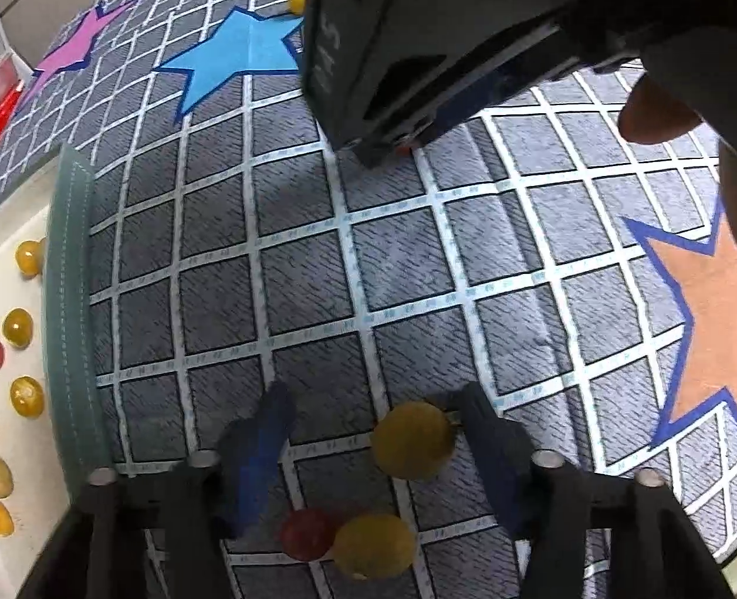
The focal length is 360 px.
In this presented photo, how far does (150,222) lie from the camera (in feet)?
0.52

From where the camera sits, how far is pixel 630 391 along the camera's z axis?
0.12 metres

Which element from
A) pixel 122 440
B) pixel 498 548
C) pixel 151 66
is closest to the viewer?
pixel 498 548

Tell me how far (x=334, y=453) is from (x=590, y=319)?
113 millimetres

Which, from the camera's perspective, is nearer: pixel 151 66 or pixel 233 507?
pixel 233 507

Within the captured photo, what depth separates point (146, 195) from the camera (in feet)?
0.53

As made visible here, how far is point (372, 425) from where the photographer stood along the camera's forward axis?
0.13m

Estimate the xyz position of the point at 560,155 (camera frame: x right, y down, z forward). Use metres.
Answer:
(0.093, -0.070, 0.148)

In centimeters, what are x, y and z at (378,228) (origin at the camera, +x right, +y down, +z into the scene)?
(0.4, -2.9, 14.5)

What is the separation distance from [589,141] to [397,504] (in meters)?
0.19

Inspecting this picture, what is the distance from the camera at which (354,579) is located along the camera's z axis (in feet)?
0.36

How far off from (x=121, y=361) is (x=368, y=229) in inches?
5.10

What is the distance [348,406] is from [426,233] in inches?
2.91

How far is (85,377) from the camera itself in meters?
0.13

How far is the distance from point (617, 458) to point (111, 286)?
0.801 feet

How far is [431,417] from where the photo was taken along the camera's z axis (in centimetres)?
10.8

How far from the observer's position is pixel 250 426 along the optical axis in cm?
9.1

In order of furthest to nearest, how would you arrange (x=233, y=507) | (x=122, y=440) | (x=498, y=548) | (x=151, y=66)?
(x=151, y=66) > (x=122, y=440) > (x=498, y=548) > (x=233, y=507)

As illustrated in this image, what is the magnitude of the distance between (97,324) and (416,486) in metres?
0.17

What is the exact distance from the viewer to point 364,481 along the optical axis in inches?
4.75

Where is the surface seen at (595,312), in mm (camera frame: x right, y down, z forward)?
(93, 6, 128)

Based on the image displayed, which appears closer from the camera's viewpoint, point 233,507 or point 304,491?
point 233,507
